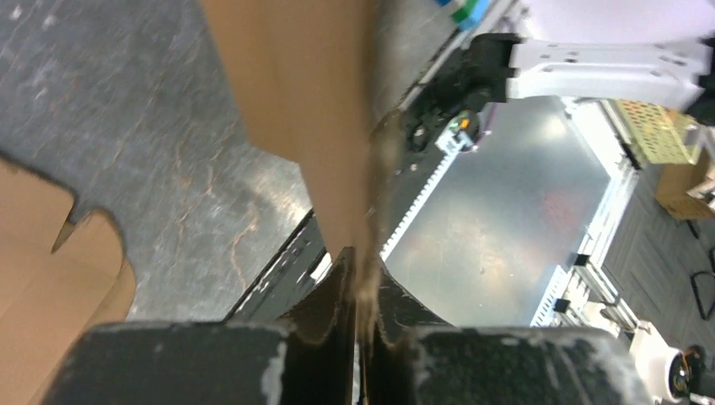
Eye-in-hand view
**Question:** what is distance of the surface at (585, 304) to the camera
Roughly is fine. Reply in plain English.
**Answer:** From where the picture was taken, the surface at (585, 304) is about 0.77 m away.

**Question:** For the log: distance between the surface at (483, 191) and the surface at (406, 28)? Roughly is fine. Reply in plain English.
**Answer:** The actual distance between the surface at (483, 191) and the surface at (406, 28) is close to 0.30 m.

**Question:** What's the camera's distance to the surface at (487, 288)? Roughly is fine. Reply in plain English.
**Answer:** From the lens, the surface at (487, 288) is about 0.64 m away.

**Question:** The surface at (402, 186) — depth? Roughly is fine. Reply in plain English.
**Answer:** From where the picture was taken, the surface at (402, 186) is about 0.55 m away.

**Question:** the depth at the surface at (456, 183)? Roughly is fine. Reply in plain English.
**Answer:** In this image, the depth of the surface at (456, 183) is roughly 0.61 m.

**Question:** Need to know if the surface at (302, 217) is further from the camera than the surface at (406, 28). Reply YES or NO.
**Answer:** NO

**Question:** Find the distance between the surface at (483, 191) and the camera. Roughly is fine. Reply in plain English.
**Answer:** In this image, the depth of the surface at (483, 191) is roughly 0.64 m.

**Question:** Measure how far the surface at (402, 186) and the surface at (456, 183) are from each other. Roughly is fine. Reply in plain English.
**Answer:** The segment joining the surface at (402, 186) and the surface at (456, 183) has a length of 0.11 m.

